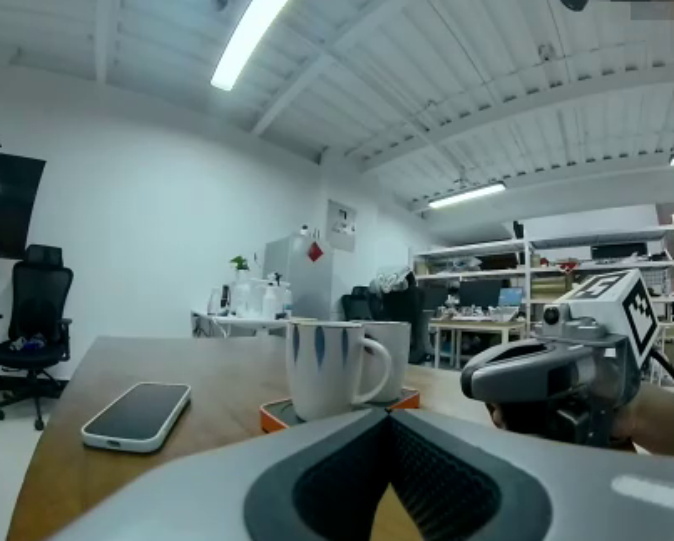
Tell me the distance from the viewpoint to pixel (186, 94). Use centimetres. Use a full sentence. From the viewpoint of this photo, pixel (186, 94) is 230.2 cm away.
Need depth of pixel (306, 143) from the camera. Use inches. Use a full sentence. Pixel (306, 143) has a depth from the camera of 129.4 in.
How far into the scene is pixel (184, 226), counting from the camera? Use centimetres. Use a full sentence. From where the picture was taken, pixel (184, 226) is about 229.2 cm away.
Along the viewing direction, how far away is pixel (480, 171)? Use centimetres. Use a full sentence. The camera sees pixel (480, 171) at a depth of 329.8 cm.
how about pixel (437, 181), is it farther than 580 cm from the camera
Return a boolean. False
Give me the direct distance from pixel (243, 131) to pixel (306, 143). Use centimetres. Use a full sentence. The estimated distance from pixel (306, 143) to pixel (243, 131) is 88.2 cm.
